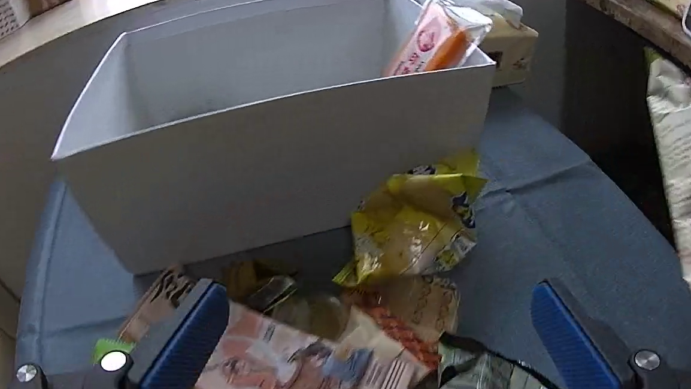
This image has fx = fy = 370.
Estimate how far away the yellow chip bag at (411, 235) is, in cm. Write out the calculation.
True span ≈ 5.8 cm
Opposite edges: (392, 176), (424, 274)
Span in the image = sqrt((424 - 392)^2 + (274 - 176)^2) = 103 px
Distance from the camera = focal length * true span / span in the image = 370 * 5.8 / 103 = 20.8 cm
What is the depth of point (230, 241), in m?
0.244
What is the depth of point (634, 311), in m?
0.219
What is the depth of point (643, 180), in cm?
100.0
